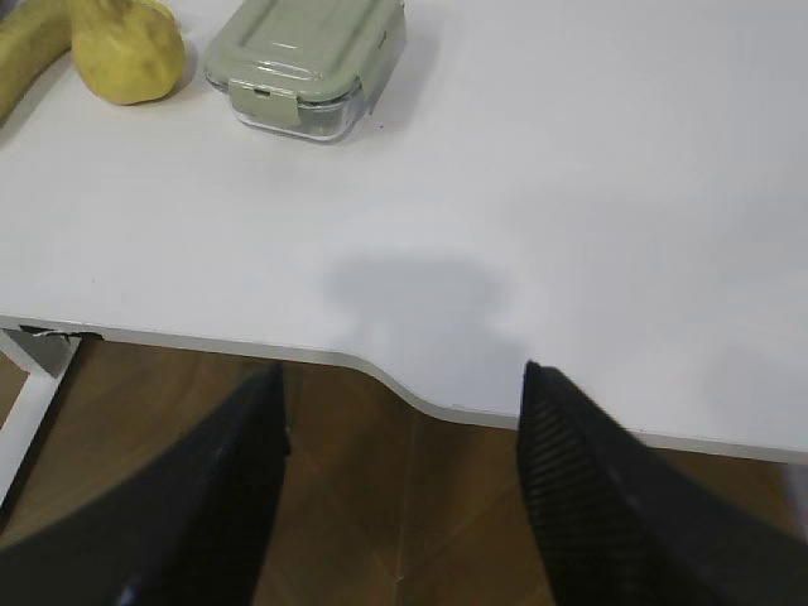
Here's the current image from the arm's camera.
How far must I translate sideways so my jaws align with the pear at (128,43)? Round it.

17 centimeters to the left

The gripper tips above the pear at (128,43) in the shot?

No

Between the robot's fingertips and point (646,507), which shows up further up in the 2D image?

The robot's fingertips

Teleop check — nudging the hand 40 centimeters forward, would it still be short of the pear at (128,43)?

No

